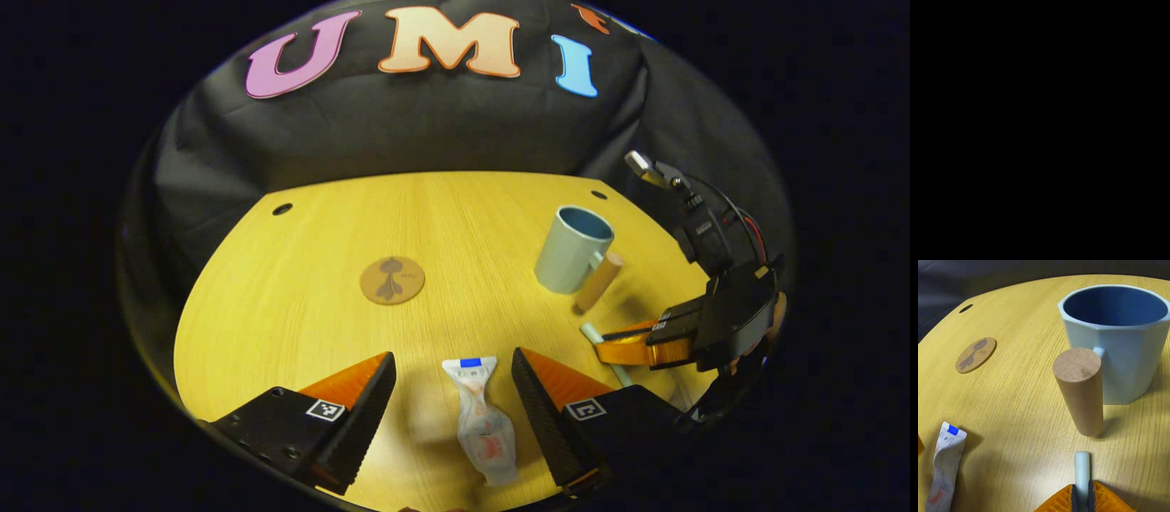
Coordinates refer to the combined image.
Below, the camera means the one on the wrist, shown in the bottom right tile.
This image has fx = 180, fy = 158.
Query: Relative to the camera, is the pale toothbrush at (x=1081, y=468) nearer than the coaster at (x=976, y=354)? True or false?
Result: true
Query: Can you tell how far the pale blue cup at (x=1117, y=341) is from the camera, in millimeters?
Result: around 88 mm
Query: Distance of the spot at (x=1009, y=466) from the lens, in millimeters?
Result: around 154 mm
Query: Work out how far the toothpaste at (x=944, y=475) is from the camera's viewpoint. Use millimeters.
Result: around 151 mm
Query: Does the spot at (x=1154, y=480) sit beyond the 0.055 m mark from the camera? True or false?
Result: true
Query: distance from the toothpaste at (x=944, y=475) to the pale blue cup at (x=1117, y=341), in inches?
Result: around 8.4 in
